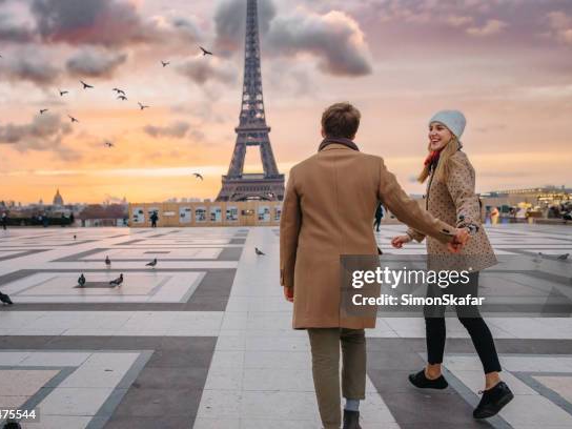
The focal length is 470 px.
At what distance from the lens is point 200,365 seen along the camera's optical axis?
11.9ft

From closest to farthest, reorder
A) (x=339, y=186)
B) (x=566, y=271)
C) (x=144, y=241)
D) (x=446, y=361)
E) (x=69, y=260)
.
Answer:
(x=339, y=186) < (x=446, y=361) < (x=566, y=271) < (x=69, y=260) < (x=144, y=241)

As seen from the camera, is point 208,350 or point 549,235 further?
point 549,235

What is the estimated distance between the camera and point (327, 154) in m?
2.32

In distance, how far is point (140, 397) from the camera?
302 centimetres

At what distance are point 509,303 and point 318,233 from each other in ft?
14.9

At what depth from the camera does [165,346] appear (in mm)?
4089

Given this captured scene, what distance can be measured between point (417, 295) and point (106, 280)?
559 cm

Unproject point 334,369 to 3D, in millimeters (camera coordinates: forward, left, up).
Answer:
(2317, -239, -759)

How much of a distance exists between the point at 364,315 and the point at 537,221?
2985 cm

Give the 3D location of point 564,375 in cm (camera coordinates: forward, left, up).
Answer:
(336, -197, -114)

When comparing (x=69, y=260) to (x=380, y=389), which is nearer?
(x=380, y=389)

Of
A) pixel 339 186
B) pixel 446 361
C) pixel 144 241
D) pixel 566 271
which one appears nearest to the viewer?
pixel 339 186

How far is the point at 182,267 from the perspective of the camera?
9115mm

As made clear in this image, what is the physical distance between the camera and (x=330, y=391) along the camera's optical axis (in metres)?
2.32

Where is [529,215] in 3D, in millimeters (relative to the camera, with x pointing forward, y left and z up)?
(32242, -16519, -33)

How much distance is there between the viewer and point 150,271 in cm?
854

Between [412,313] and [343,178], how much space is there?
359 centimetres

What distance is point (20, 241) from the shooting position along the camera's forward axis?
55.5 feet

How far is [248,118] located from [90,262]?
55.5m

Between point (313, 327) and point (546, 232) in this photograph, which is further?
point (546, 232)

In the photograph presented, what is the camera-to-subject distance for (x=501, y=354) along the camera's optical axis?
3861 millimetres

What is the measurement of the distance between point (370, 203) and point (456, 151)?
0.95 metres
